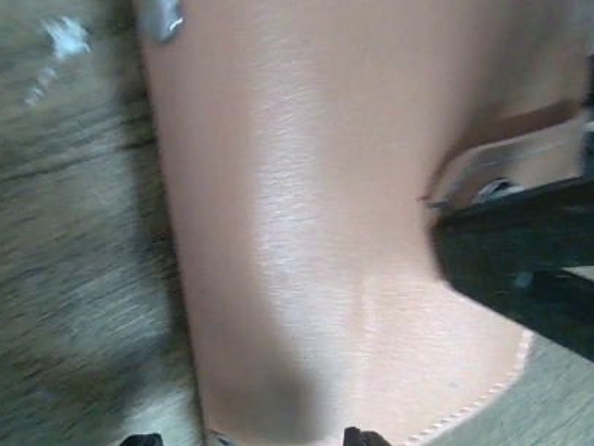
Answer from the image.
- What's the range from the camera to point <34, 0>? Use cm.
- 7.3 centimetres
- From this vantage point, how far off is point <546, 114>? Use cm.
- 10.6 centimetres
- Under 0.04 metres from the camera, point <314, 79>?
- No
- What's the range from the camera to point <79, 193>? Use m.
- 0.083 metres
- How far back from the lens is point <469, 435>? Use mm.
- 166 millimetres
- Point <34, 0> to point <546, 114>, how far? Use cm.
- 8.6 centimetres
